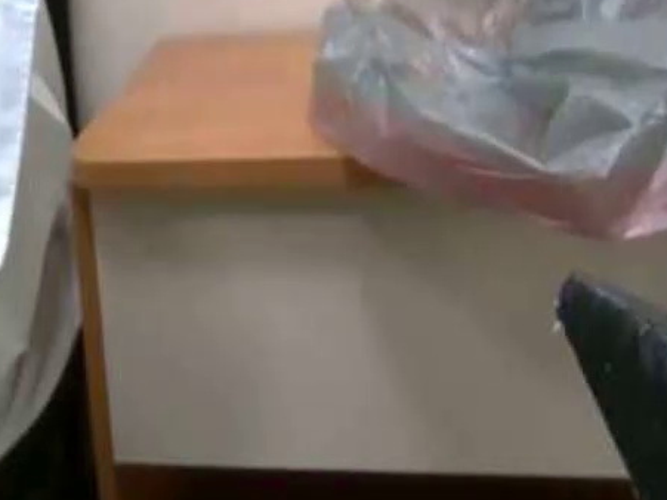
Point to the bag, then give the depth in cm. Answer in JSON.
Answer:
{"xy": [556, 79], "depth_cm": 34.7}

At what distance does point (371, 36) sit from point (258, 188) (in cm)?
8.6

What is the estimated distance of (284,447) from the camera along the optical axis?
1.505 feet

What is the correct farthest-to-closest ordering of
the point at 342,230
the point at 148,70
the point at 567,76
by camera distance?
the point at 148,70 → the point at 342,230 → the point at 567,76

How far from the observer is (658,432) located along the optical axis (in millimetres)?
107

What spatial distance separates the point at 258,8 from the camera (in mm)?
703

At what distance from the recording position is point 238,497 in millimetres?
757

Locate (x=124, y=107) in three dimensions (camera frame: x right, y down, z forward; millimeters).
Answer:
(-144, -75, 486)

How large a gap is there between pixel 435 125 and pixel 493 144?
1.09 inches

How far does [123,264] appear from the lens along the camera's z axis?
0.42m

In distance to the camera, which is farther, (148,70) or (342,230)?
(148,70)

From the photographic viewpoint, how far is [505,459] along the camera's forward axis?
465mm

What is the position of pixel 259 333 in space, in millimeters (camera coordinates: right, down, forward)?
(-45, 38, 435)

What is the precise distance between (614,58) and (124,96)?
12.48 inches

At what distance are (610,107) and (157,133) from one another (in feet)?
0.79

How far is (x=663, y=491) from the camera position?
4.19 inches

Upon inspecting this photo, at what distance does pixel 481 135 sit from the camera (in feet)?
1.09

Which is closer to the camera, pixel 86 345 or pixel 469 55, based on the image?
pixel 469 55
